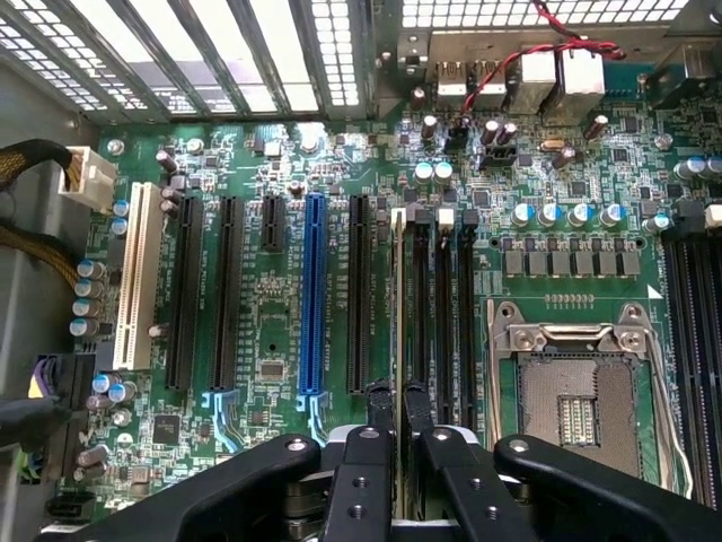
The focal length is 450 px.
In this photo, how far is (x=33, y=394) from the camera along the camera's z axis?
0.561 ft

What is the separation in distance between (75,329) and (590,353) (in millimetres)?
231

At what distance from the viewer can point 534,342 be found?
0.19 m

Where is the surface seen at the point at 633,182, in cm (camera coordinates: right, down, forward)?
(12.9, -4.4, 20.8)

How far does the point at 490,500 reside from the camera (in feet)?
0.26

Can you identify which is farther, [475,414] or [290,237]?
[290,237]

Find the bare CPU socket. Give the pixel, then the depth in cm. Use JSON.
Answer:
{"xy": [577, 383], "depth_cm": 19.2}

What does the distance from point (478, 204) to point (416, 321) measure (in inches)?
2.47

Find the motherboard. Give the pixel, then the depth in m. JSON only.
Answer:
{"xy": [271, 328], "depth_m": 0.206}

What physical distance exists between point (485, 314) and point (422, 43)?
0.402ft

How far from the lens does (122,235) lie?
0.695ft

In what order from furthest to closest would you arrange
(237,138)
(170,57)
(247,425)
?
(237,138) > (247,425) > (170,57)

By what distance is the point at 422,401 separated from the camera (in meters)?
0.14

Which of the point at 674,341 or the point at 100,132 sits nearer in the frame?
the point at 674,341

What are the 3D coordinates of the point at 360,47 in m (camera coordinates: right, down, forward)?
(0.000, -0.087, 0.168)

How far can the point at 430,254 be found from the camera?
0.670 ft

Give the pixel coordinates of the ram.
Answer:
[398, 293]

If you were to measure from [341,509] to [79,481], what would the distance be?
170 millimetres

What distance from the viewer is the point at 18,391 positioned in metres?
0.19

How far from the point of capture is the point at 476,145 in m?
0.21
